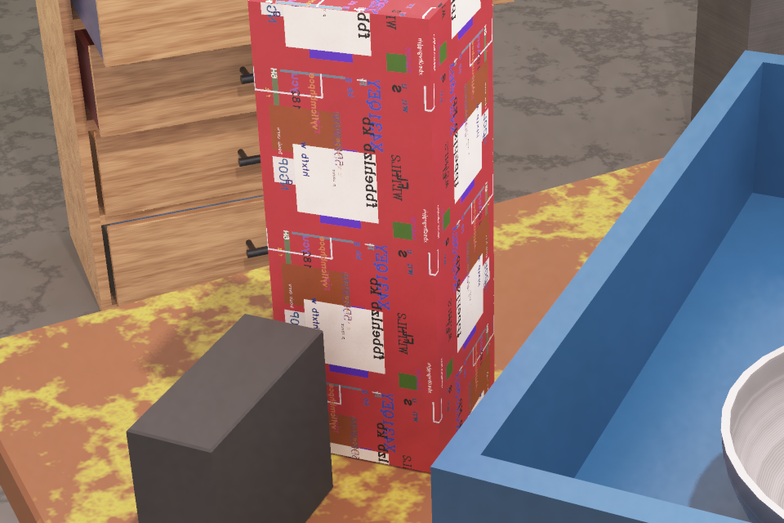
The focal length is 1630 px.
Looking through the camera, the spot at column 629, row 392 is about 68.2 cm away.
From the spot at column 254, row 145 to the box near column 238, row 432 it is 152.3 cm.
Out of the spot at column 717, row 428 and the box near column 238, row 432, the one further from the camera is the spot at column 717, row 428.
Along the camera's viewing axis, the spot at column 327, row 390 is 64.1 cm out.
